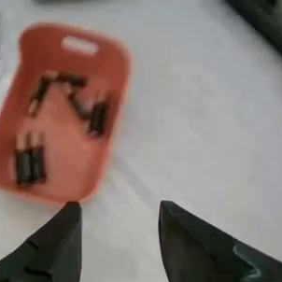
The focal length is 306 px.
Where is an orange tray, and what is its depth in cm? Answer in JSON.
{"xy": [56, 111], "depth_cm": 31.0}
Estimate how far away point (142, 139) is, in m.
0.312
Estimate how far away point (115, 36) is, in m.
0.342
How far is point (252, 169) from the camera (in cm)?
31.0
